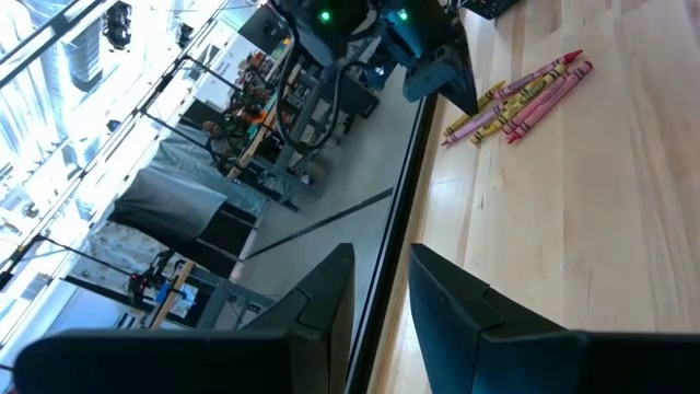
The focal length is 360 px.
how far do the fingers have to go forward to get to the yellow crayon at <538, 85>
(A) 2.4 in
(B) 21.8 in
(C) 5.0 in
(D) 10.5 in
D
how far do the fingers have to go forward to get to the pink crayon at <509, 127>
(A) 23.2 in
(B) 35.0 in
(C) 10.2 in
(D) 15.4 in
C
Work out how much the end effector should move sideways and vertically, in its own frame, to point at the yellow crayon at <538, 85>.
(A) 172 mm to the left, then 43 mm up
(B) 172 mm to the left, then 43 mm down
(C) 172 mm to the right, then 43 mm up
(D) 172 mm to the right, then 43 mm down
C
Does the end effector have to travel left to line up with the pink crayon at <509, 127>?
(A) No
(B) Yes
A
